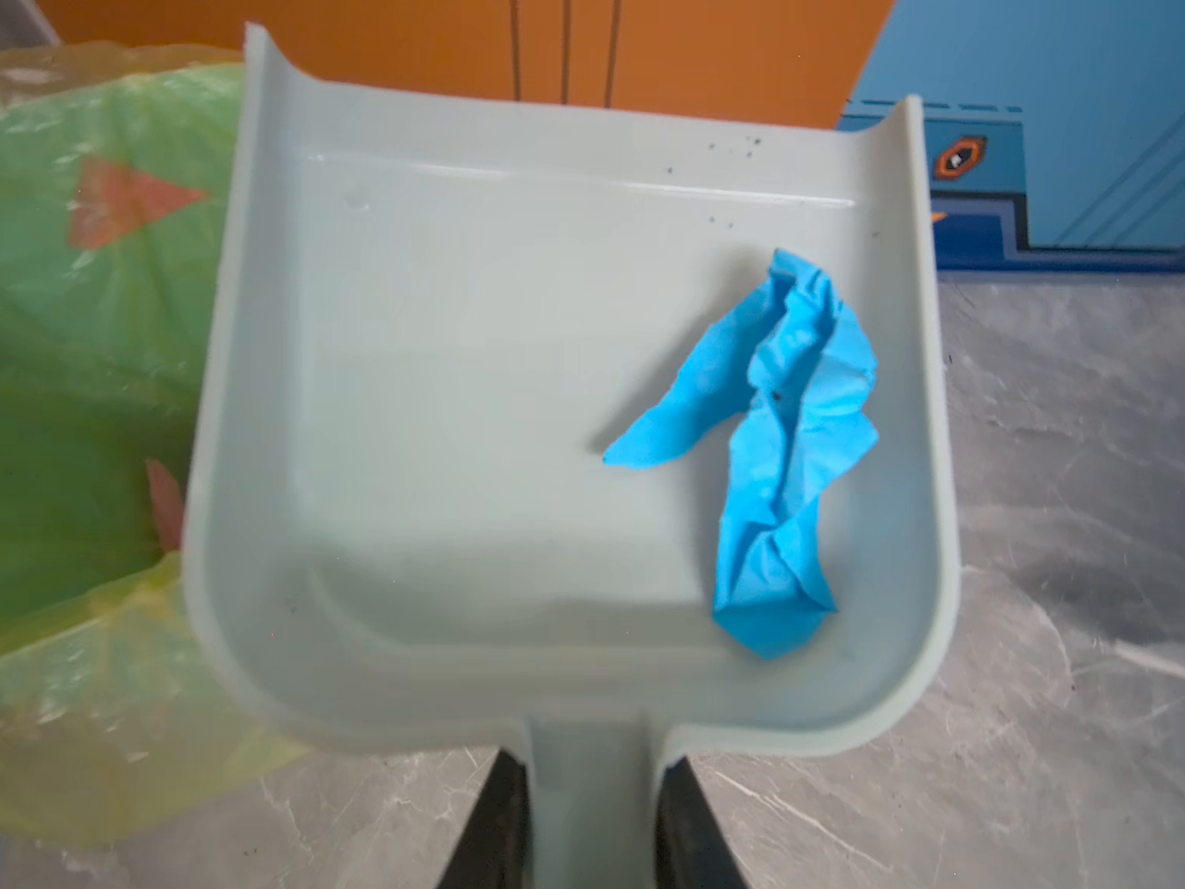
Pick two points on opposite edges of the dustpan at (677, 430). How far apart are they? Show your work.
Physical size ≈ 14.8 cm
Edge pixels: (206, 380), (949, 459)
Size in pixels = √((949 − 206)² + (459 − 380)²) = 747 px
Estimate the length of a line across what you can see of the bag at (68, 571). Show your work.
Physical size ≈ 25.2 cm
Edge pixels: (25, 101), (93, 841)
Size in pixels = √((93 − 25)² + (841 − 101)²) = 743 px
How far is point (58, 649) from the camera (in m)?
0.128
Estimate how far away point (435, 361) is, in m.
0.115
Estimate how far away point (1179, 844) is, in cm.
36.3
